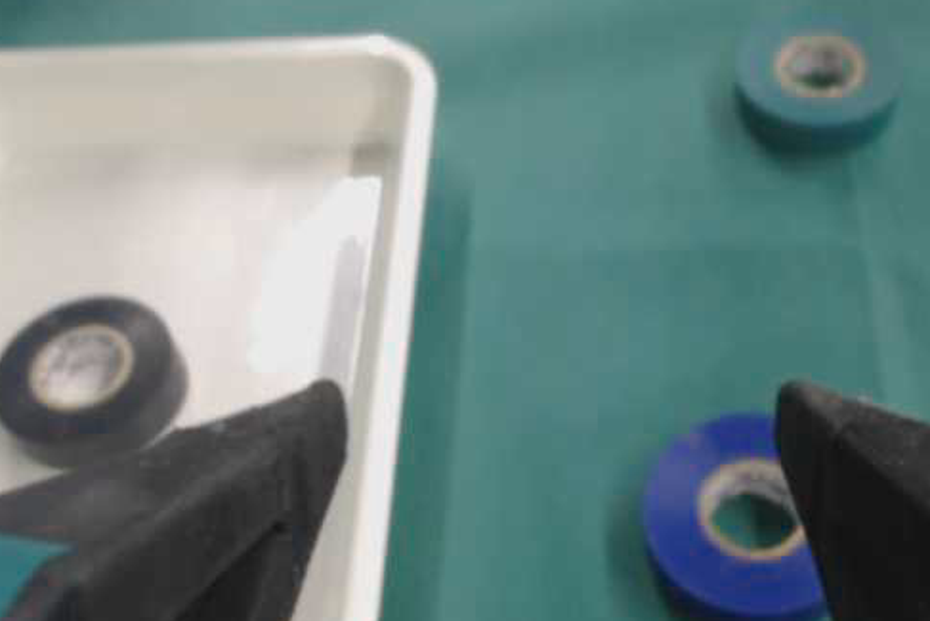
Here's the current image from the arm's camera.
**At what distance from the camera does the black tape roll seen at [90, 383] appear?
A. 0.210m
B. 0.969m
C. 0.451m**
C

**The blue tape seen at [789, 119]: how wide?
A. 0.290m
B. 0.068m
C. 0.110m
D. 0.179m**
B

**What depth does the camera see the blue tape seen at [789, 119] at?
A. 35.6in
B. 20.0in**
B

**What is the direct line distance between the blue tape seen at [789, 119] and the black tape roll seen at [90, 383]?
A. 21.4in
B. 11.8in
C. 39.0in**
B

